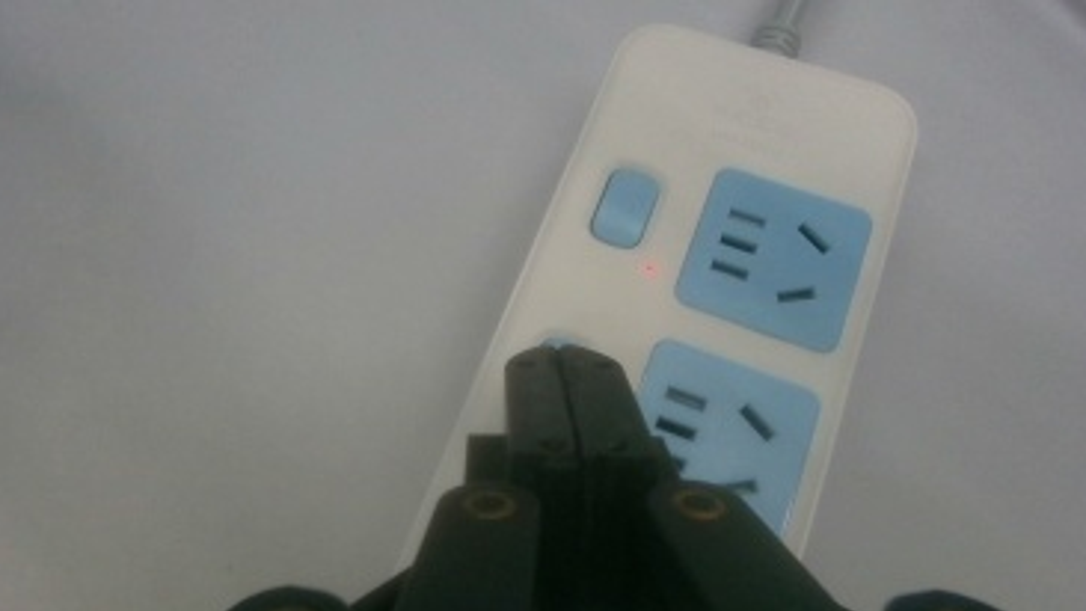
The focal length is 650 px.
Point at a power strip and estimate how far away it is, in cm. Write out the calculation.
Position in the image: (707, 256)
Edges: (517, 285), (848, 382)
Apparent size = √((848 - 517)² + (382 - 285)²) = 345 px
True size ≈ 7.0 cm
Depth = focal length × true size / apparent size = 650 × 7.0 / 345 = 13.2 cm
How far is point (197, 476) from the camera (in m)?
0.159
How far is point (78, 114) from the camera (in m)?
0.187
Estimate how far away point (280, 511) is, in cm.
15.6
